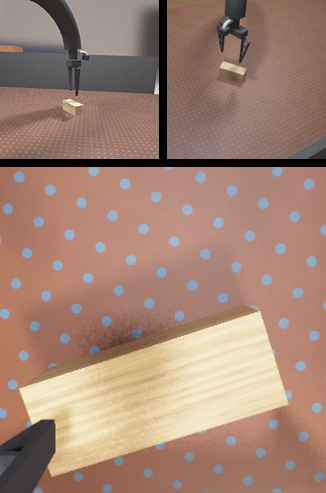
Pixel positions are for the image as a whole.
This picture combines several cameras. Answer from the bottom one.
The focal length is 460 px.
Operator: Depth comparison between the surface at (13, 224) and the block near (157, 388): which is farther?
Robot: The surface at (13, 224)
Operator: Estimate how far from the lens the surface at (61, 195) is.
Robot: 244 mm
Operator: Find the distance between the surface at (156, 377) and the camera.
Robot: 206 mm
Operator: Has the surface at (167, 410) got more than 300 mm of space between it and the camera? Reply YES or NO.
Robot: NO
Operator: Depth of the surface at (112, 257) from the viewer?
Robot: 247 mm
